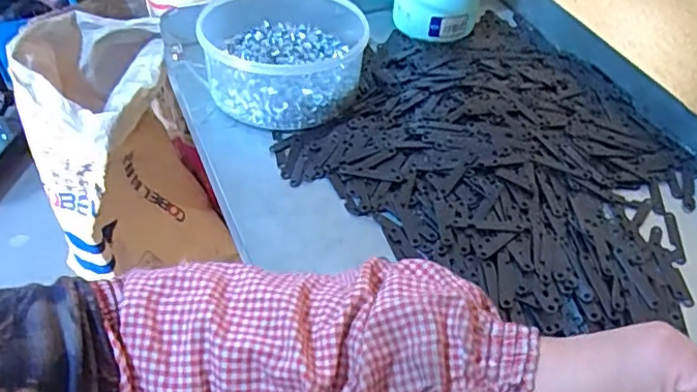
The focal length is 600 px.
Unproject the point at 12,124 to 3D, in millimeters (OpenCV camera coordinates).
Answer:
(-921, -195, 1642)

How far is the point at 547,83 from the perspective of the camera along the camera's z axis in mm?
586

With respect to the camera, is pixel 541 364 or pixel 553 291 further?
pixel 553 291

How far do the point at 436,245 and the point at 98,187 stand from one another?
0.809m

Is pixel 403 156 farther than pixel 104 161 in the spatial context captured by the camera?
No

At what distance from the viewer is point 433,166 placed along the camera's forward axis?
0.492 m

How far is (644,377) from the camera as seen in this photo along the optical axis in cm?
26.1

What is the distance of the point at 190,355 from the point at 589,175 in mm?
354

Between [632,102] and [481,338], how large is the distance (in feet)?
1.226

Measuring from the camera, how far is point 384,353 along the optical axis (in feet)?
0.954

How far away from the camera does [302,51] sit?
1.896 feet

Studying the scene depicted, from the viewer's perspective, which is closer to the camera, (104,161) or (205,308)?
(205,308)

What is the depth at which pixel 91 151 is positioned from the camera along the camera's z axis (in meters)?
1.019

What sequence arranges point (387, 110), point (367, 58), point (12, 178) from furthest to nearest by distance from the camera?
1. point (12, 178)
2. point (367, 58)
3. point (387, 110)

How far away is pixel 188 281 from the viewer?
0.319 meters

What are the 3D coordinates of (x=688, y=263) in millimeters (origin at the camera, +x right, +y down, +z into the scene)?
(253, 50, 445)

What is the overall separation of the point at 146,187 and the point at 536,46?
0.936 meters

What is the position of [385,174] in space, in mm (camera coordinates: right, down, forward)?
(30, -17, 489)

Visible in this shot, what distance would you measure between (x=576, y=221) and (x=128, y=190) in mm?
1024

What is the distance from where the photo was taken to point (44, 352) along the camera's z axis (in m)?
0.266

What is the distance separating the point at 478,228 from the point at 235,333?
21.2 centimetres

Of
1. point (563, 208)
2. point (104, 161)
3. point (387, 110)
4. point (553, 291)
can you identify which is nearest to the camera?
point (553, 291)

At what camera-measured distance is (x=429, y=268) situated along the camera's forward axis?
13.49 inches
